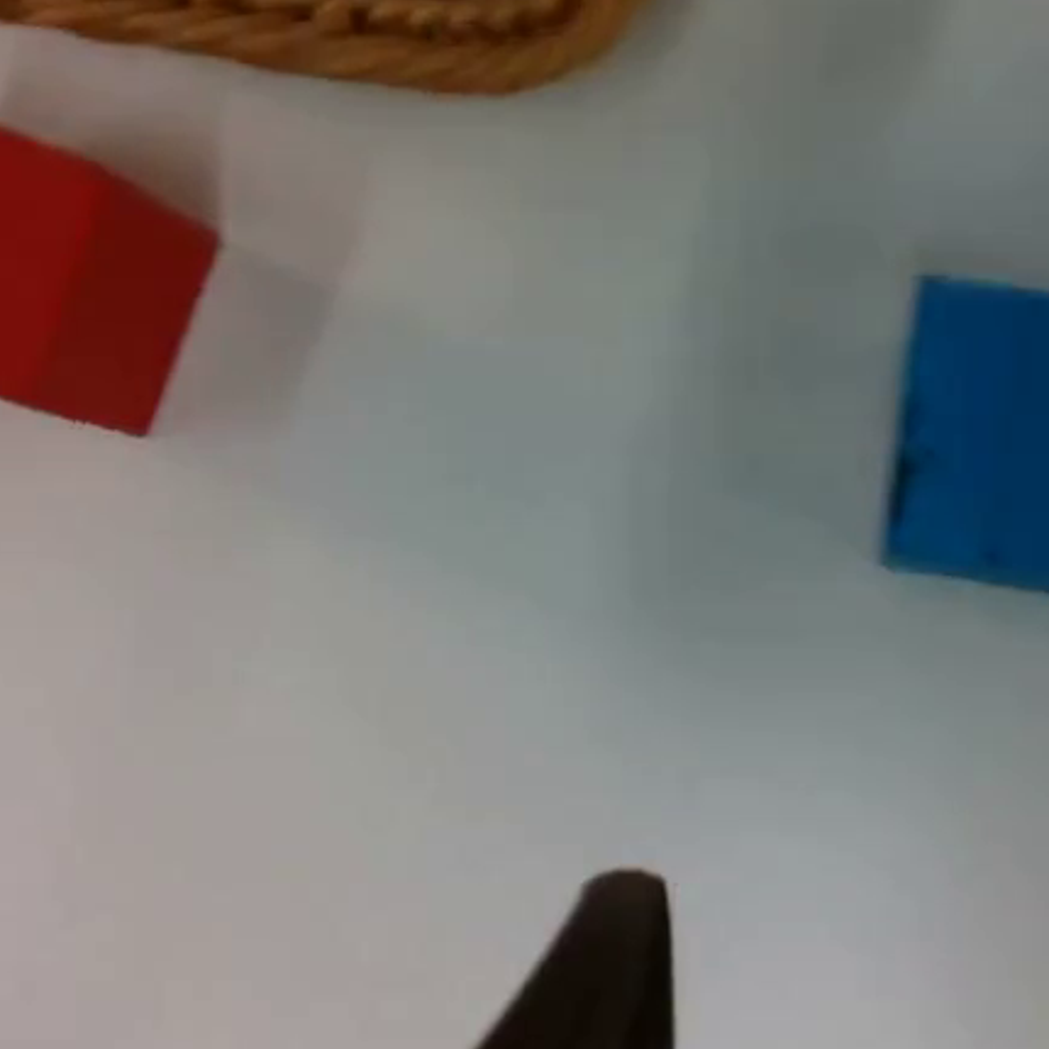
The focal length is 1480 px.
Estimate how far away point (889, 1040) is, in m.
0.305
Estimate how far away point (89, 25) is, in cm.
26.7
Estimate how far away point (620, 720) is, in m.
0.314
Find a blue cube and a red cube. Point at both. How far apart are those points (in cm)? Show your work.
Blue cube: pixel (1038, 435), depth ≈ 26.2 cm
Red cube: pixel (69, 272), depth ≈ 28.1 cm
Gap in the image plane ≈ 18.1 cm
Depth gap = 28.1 − 26.2 = 1.9 cm
Total distance = √(gap in the image plane² + depth gap²) = √(18.1² + 1.9²) = 18.2 cm
